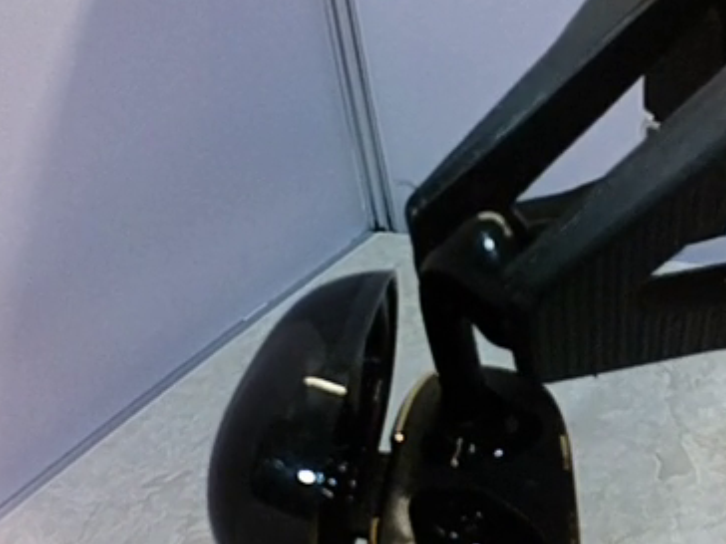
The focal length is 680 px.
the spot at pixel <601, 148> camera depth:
31.2 inches
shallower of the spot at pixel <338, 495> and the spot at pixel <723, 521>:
the spot at pixel <338, 495>
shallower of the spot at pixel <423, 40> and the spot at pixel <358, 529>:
the spot at pixel <358, 529>
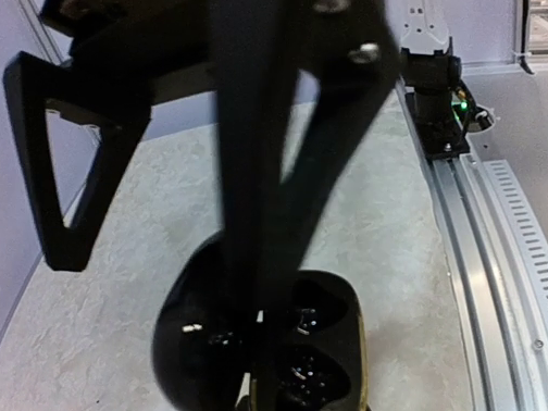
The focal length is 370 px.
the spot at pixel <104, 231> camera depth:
24.6 inches
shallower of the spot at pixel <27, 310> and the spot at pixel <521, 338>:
the spot at pixel <521, 338>
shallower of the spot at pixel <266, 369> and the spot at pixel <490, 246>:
the spot at pixel <266, 369>
